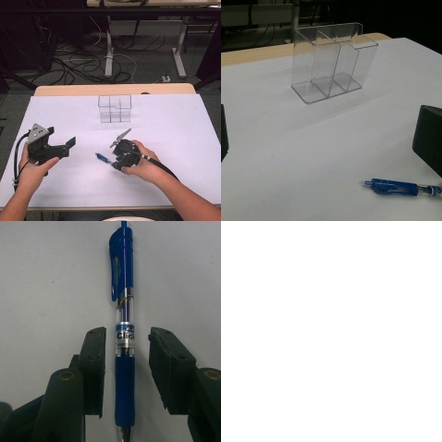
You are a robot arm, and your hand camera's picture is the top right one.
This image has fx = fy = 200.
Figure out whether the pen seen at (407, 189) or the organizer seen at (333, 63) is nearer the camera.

the pen

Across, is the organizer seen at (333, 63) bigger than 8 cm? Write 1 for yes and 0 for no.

1

